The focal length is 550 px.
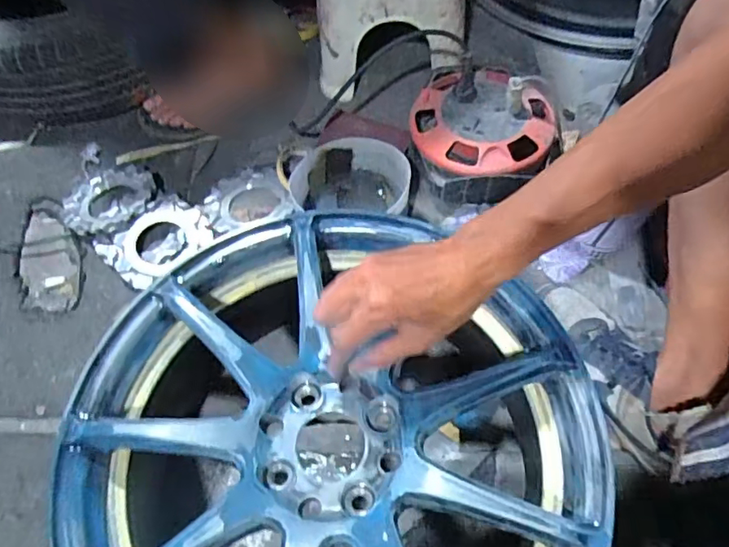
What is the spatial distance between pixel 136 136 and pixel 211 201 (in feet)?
0.710

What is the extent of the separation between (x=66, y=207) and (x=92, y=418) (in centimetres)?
45.9

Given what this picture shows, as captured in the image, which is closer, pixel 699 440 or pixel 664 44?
pixel 699 440

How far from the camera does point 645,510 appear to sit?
58.5 cm

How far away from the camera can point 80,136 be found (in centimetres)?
90.6

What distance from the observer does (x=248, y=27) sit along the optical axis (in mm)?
879

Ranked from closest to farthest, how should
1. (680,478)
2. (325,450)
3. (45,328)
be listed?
1. (680,478)
2. (325,450)
3. (45,328)

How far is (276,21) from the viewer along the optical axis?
0.909m

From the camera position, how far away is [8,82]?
81.5 centimetres

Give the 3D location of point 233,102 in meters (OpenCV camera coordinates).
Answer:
(-0.218, -0.285, 0.917)

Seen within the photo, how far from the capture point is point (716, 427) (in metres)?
0.446

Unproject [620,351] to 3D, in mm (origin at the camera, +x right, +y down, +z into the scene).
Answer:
(283, 86, 610)

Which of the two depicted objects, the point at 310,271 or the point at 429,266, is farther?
the point at 310,271

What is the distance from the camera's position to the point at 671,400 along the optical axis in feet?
1.770

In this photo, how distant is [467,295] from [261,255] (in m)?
0.231

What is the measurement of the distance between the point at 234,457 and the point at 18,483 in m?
0.348

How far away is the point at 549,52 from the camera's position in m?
0.962

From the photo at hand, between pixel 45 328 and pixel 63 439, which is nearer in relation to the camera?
pixel 63 439

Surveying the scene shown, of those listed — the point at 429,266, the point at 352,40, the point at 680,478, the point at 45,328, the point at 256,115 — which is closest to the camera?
the point at 429,266

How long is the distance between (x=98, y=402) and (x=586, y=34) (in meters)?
0.919

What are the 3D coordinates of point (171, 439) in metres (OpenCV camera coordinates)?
(-0.155, 0.134, 0.442)

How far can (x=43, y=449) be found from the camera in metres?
0.642

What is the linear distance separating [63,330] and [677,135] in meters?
0.719
